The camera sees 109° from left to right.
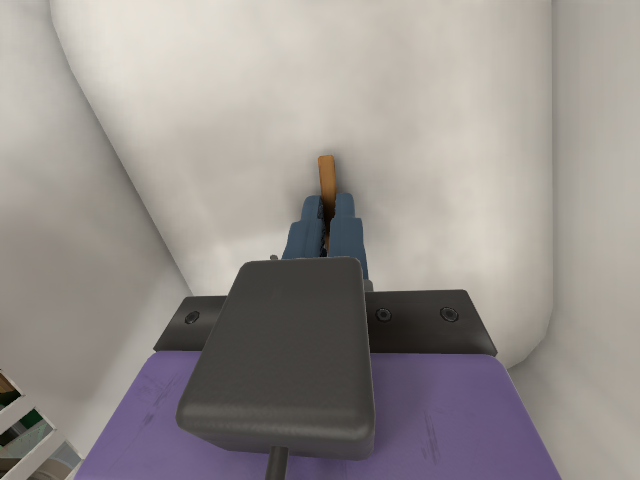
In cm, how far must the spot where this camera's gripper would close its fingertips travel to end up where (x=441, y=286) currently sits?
10.3

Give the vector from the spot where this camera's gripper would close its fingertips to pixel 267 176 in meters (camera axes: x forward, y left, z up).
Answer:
(0.010, 0.045, 0.027)

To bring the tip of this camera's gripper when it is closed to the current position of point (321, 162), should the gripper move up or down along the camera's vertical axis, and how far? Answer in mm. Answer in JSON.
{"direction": "up", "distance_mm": 30}

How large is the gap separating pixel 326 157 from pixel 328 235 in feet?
0.17

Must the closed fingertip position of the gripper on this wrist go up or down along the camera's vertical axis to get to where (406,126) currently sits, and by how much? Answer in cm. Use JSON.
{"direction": "up", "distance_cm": 5.1}

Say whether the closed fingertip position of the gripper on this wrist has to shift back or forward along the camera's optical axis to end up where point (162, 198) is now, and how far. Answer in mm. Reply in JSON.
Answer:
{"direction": "forward", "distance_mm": 29}

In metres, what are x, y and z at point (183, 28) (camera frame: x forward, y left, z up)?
(0.143, 0.085, 0.131)

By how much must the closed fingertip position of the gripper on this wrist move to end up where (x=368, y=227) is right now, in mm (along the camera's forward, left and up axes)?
(11, -28, -10)

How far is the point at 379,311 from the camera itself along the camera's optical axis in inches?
2.65

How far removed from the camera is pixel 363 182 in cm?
15.8

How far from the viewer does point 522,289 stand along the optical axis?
0.17 meters

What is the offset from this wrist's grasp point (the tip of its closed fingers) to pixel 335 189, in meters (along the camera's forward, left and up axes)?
(-0.006, -0.003, 0.014)

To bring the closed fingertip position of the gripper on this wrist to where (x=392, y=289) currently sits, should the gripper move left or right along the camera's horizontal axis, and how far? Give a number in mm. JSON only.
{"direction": "right", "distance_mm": 50}

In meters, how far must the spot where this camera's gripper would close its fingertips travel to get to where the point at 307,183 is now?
0.03

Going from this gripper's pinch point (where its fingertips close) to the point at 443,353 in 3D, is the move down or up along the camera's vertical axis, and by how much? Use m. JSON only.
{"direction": "down", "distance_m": 0.047}

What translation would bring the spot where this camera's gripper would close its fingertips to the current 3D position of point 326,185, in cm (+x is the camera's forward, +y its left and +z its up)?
(-0.8, 0.3, 1.6)

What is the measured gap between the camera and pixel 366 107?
142mm

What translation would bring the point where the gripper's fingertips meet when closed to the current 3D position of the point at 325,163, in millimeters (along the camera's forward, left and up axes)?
(-12, 4, 29)
